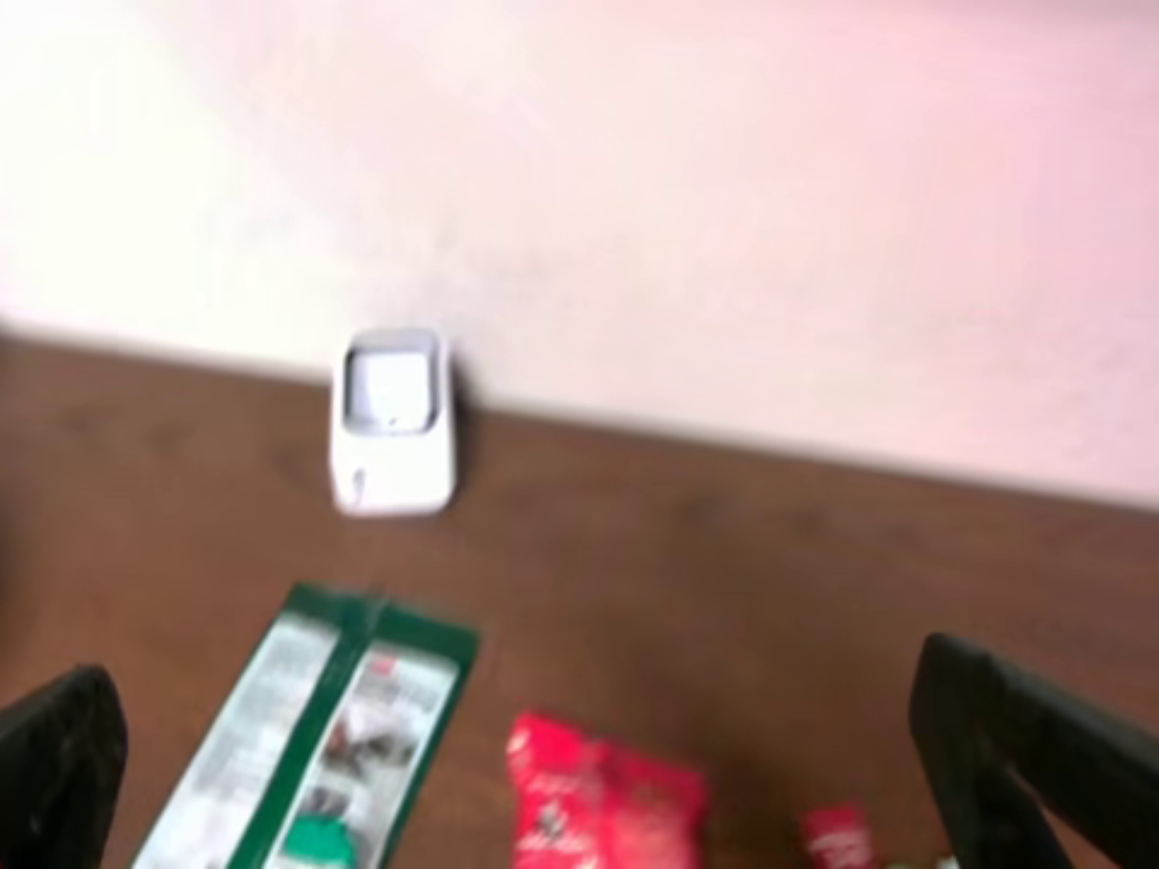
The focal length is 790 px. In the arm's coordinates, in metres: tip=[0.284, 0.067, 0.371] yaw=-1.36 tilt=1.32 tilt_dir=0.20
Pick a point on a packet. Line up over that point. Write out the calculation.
Packet: at (614, 805)
Spot straight below the gripper: below the image
Offset right in the image ≈ 0.067 m
Offset up in the image ≈ 0.151 m
Image right, in the arm's axes = (cos(yaw), sin(yaw)) = (cos(-1.36), sin(-1.36)) = (0.209, -0.978)
Image up, in the arm's axes = (-sin(yaw), cos(yaw)) = (0.978, 0.209)
Move = offset right · image right + offset up · image up = 0.067 · (0.209, -0.978) + 0.151 · (0.978, 0.209) = (0.162, -0.034) m
New position = tip + move = (0.284, 0.067) + (0.162, -0.034) = (0.446, 0.033) m
Distance to move = √(0.162² + (-0.034)²) = 0.166 m
Lined up to begin with (within 0.02 m)? 0.166 ≥ 0.02, so no
